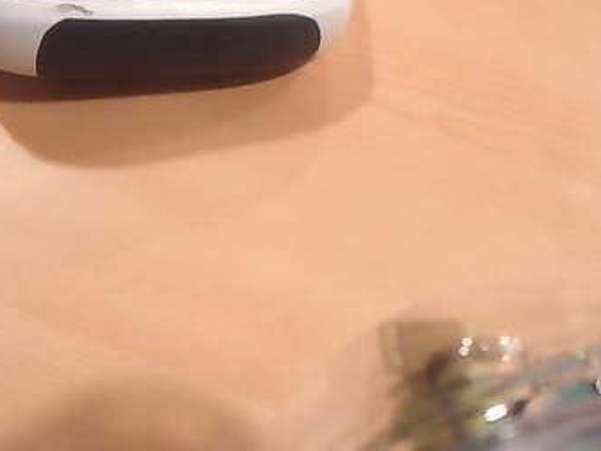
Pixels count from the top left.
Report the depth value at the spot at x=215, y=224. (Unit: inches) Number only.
11.8

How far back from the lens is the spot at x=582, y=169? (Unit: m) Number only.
0.327

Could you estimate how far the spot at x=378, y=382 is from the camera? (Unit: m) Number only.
0.287

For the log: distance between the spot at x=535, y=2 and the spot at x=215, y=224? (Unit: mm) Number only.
171

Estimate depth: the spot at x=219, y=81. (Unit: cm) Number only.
31.7

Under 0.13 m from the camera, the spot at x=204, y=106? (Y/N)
N

